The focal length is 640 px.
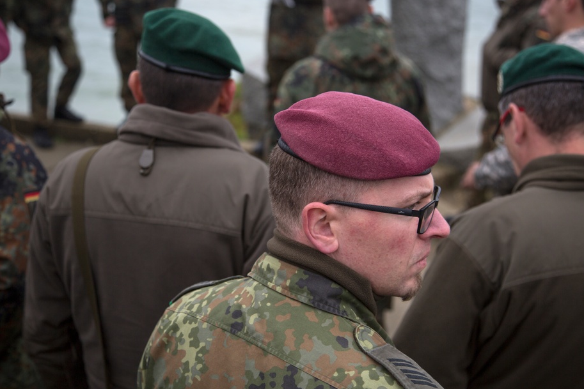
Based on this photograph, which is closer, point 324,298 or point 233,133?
point 324,298

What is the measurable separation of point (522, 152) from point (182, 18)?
120cm

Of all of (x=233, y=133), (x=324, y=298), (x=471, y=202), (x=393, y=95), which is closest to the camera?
(x=324, y=298)

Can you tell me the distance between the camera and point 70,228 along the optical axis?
6.50ft

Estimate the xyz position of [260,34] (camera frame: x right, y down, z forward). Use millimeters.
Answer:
(-524, -2685, 10618)

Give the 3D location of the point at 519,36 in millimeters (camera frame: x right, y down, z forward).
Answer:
(1614, -1123, 4493)

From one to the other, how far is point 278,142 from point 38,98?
485cm

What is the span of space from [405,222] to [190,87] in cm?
104

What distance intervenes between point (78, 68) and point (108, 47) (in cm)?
455

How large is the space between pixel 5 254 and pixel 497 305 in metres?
1.62

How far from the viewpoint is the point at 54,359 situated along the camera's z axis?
2121 mm

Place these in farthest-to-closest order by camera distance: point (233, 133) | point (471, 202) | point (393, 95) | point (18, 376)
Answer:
point (471, 202) > point (393, 95) > point (18, 376) > point (233, 133)

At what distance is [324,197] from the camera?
4.14ft

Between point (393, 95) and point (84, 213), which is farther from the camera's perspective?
point (393, 95)

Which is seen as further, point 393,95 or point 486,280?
point 393,95

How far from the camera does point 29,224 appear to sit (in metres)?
2.24

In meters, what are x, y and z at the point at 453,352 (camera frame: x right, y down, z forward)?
(0.47, 0.46, 1.83)

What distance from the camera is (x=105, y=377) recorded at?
2011mm

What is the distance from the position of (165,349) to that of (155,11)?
4.19 ft

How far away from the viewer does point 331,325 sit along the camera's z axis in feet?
3.92

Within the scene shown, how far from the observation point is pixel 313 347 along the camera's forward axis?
45.8 inches

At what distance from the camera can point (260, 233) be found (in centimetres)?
192

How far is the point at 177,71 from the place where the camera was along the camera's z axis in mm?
2053
